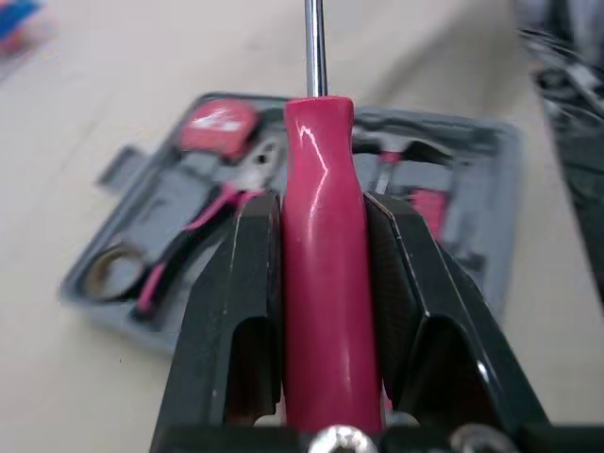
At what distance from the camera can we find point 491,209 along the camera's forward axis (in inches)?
8.05

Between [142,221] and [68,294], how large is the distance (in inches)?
2.53

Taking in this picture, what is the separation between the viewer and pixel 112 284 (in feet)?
0.758

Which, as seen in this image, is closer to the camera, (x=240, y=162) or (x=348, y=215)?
(x=348, y=215)

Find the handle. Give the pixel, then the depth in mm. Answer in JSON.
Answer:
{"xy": [324, 274], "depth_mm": 75}

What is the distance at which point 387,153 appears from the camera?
0.240 m

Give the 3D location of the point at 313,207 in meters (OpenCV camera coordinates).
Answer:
(0.003, -0.004, 0.083)

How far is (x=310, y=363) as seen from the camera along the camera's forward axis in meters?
0.069

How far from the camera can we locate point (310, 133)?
3.73 inches

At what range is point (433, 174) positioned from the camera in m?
0.226

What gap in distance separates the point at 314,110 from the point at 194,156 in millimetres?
202

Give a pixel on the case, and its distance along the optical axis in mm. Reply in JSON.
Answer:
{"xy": [492, 189], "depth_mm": 213}

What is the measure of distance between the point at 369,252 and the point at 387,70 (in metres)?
0.279

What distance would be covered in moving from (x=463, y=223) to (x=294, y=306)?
159 millimetres

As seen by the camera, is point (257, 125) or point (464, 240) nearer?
point (464, 240)

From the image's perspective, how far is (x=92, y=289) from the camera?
0.230m

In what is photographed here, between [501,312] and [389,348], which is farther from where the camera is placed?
[501,312]

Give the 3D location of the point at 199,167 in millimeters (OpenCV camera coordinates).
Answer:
(-76, -44, 275)

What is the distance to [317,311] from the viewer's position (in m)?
0.072
